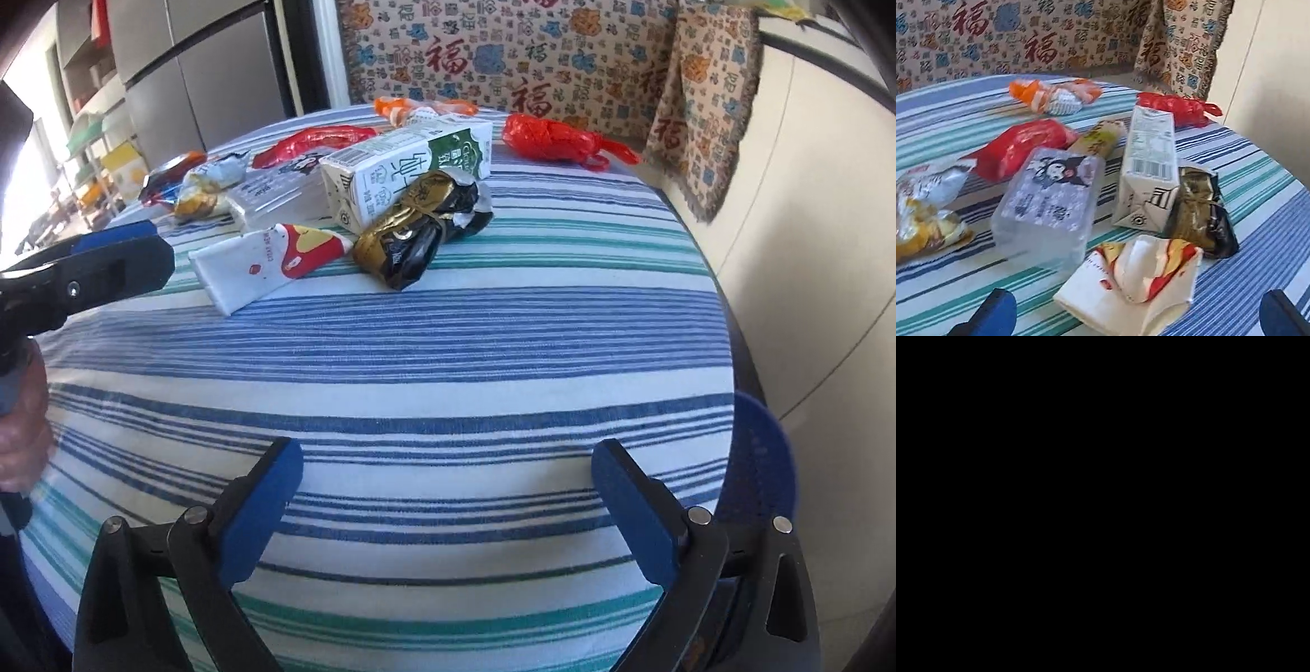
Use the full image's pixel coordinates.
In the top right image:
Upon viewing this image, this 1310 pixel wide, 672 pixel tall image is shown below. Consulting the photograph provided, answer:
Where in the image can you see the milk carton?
(1147, 176)

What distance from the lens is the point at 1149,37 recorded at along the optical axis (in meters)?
1.05

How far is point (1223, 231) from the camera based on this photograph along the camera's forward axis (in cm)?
19.6

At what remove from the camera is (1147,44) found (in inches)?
41.92

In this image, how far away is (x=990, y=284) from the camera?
166mm

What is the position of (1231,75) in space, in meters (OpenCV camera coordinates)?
(0.402, -0.307, 0.877)

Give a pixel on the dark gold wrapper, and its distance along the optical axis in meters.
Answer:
(1200, 215), 0.205 meters

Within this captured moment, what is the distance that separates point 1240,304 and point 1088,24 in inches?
40.12

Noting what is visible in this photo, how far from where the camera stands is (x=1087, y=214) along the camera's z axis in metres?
0.18

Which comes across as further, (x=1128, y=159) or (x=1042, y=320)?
(x=1128, y=159)

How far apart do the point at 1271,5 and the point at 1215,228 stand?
2.644 feet

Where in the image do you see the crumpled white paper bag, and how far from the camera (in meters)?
(1137, 290), 0.165 meters

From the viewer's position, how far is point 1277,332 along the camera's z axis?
76mm

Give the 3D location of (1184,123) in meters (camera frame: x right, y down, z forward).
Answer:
(0.096, -0.055, 0.350)

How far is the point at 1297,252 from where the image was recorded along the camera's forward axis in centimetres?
21.5

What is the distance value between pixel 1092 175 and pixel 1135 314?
0.10 meters

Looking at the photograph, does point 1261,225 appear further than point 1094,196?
Yes

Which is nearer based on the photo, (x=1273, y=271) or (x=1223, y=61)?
(x=1273, y=271)

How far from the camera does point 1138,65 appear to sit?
1.10 metres

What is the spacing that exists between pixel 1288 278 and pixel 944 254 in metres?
0.25
